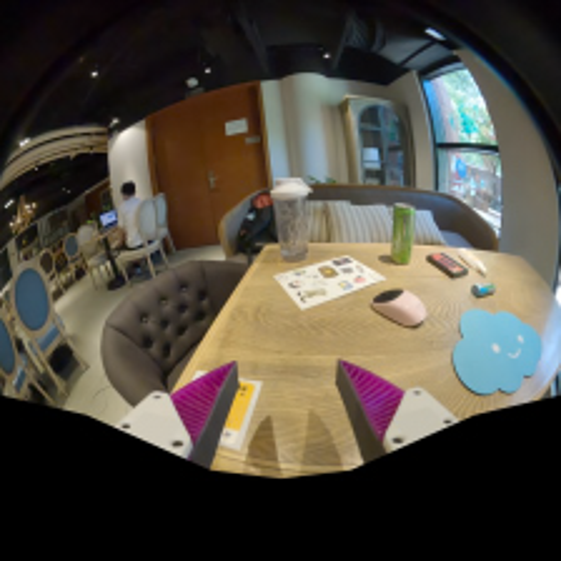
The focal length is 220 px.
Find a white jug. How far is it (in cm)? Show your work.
Position in the image: (291, 219)
Endpoints: (276, 219), (306, 219)
Size in the image = 306 - 276 = 30 px
True size ≈ 7.6 cm
Depth = focal length * true size / size in the image = 220 * 7.6 / 30 = 55.7 cm
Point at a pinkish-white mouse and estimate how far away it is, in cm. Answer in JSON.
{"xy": [399, 309], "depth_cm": 32.2}
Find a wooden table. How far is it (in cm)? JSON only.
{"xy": [314, 346], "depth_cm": 31.2}
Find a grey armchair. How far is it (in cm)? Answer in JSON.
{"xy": [166, 319], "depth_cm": 64.2}
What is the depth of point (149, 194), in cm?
284.3
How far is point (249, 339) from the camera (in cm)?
34.2
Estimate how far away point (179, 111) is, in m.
2.315
